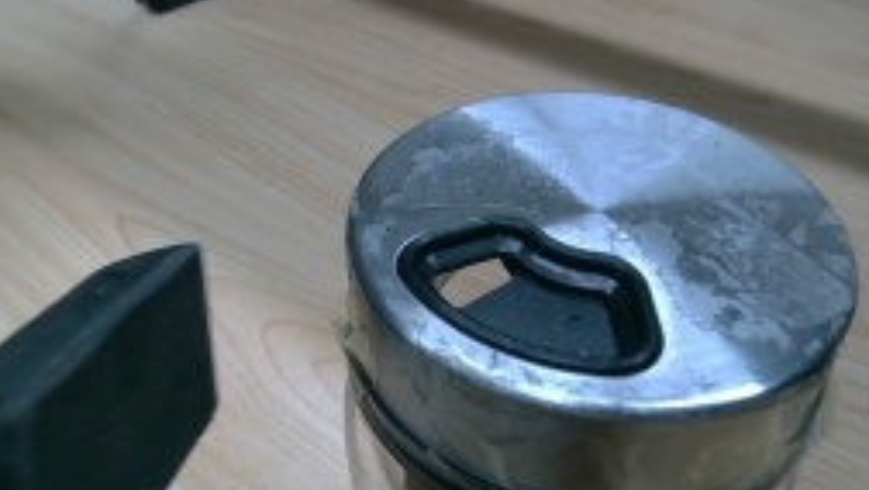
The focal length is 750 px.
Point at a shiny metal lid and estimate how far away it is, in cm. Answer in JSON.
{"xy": [598, 398], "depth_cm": 6.3}
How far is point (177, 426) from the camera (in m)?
0.085
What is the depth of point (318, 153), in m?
0.281
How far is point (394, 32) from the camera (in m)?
0.366
